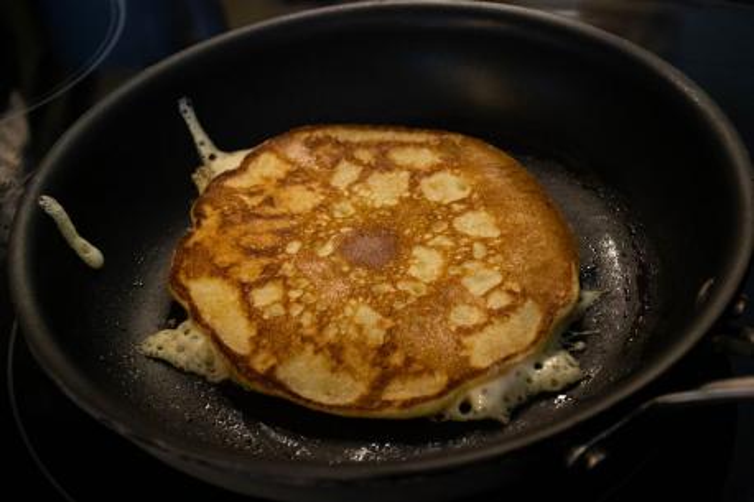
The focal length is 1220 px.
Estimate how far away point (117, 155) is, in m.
0.46
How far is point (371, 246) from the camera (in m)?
0.43
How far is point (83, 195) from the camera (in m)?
0.44
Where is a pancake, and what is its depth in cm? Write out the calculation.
Pixel: (374, 267)
Opposite edges: (173, 270), (575, 267)
Span in pixels = sqrt((575 - 173)**2 + (270 - 267)**2) = 402 px
Actual span ~ 14.0 cm
Depth = focal length * actual span / span in pixels = 1220 * 14.0 / 402 = 42.5 cm
